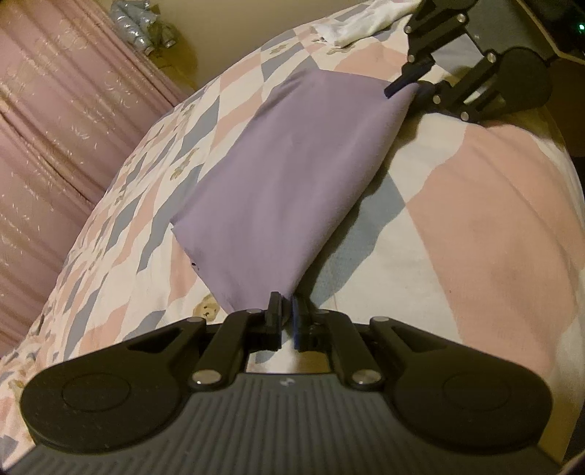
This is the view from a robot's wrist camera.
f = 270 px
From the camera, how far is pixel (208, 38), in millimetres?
Approx. 1765 mm

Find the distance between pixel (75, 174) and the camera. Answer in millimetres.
Approx. 1382 mm

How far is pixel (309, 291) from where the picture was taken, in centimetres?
Approx. 16 cm

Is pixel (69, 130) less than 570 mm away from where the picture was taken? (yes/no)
No

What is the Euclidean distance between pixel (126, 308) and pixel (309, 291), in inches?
Approx. 11 in

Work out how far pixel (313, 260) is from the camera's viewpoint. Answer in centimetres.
Approx. 16 cm

